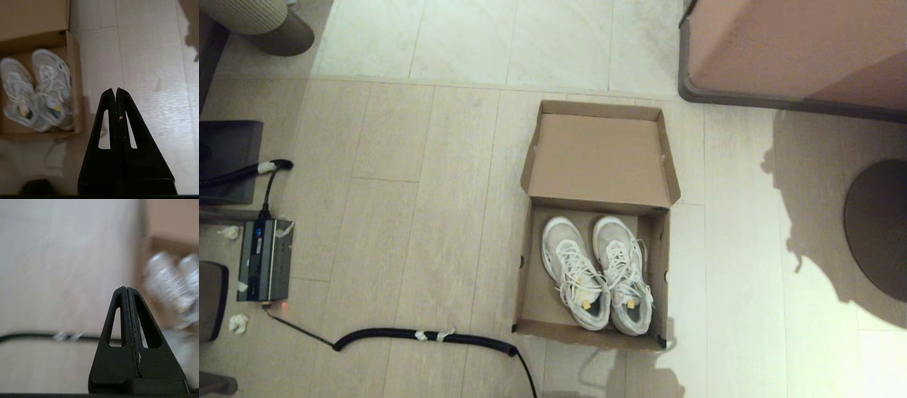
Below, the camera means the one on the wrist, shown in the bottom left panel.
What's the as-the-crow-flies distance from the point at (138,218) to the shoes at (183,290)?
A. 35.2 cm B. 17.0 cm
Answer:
A
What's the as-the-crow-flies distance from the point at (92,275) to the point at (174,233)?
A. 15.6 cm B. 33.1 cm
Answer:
B
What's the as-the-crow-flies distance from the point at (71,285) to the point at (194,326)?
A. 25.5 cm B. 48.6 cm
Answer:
B
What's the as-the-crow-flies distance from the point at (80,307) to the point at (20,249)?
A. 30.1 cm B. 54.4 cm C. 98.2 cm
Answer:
A
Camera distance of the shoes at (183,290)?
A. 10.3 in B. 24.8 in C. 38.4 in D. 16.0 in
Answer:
B
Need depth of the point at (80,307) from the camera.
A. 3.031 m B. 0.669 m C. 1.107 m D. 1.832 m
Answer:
B
